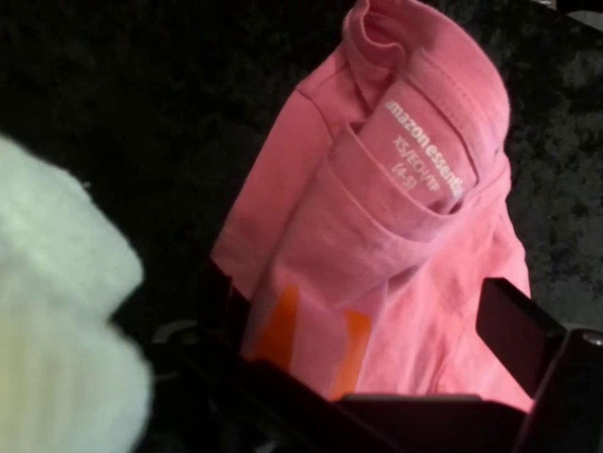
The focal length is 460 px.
> Which one is deeper in the image, the wrinkly pink cloth shirt at (x=369, y=245) or point (x=497, y=40)?
A: point (x=497, y=40)
B: the wrinkly pink cloth shirt at (x=369, y=245)
A
> Work out how far point (x=280, y=226) is from the camera's viewpoint.
A: 103 mm
B: 171 mm
B
> Quick check: how far is the wrinkly pink cloth shirt at (x=369, y=245) from point (x=497, y=40)?
A: 28 mm
B: 49 mm
C: 85 mm
D: 146 mm
D
> Which one is more distant from the lens: point (x=549, y=393) or point (x=584, y=256)?
A: point (x=549, y=393)
B: point (x=584, y=256)
B
> So is point (x=286, y=365) further from the camera than 250 mm, would you say?
A: Yes
B: No
B
> How far away does point (x=272, y=297) sit from the point where this was shot?
A: 146 mm
B: 296 mm
C: 72 mm
D: 36 mm
A
